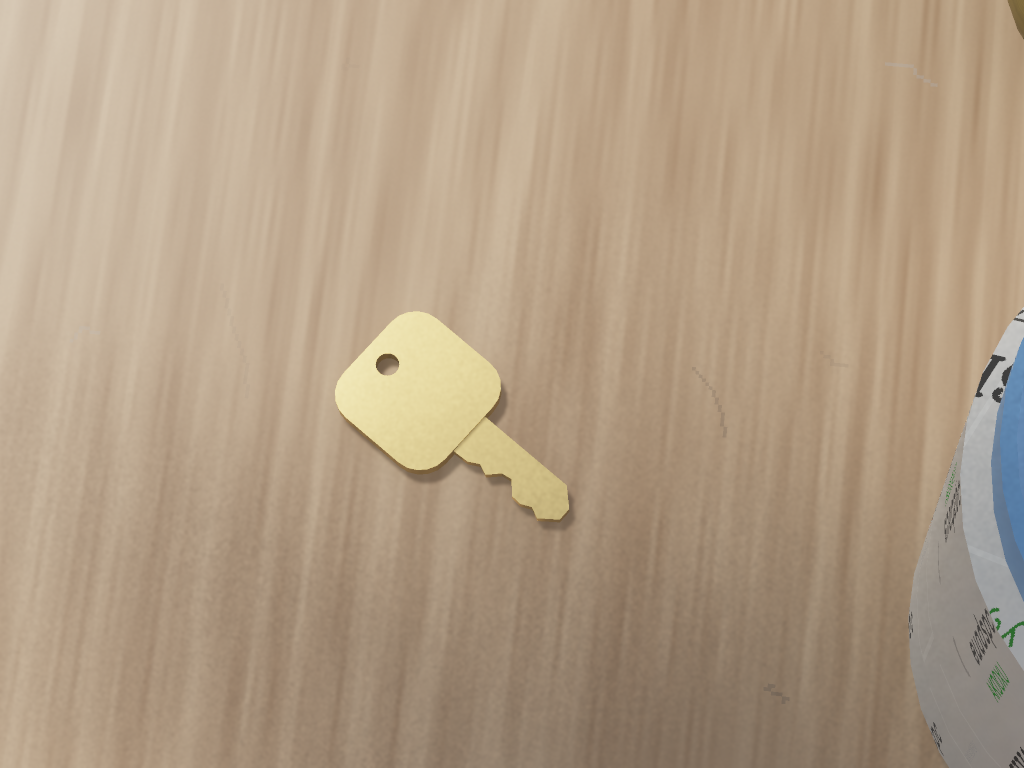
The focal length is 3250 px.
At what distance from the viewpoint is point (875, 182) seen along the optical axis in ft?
1.836

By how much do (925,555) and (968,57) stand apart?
4.09 inches

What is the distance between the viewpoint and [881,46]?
0.567 m

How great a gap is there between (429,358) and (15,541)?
0.076 meters

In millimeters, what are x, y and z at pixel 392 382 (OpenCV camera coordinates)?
(-20, 0, 549)

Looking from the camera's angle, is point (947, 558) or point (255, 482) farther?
point (255, 482)

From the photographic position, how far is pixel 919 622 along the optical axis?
51.1cm

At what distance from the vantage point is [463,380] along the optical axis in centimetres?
54.8

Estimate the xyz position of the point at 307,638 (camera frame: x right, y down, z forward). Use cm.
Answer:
(-3.4, 4.2, 53.9)

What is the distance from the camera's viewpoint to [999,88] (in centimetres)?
56.4

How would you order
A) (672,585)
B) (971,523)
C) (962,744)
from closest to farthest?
(971,523), (962,744), (672,585)

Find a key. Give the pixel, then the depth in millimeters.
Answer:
(441, 411), 547 millimeters

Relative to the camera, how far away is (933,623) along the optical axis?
492 millimetres

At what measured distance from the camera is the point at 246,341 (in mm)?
555

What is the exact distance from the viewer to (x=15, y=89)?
0.570 metres

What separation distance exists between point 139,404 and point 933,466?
5.30 inches

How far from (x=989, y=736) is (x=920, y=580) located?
36 millimetres

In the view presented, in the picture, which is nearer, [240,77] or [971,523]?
[971,523]
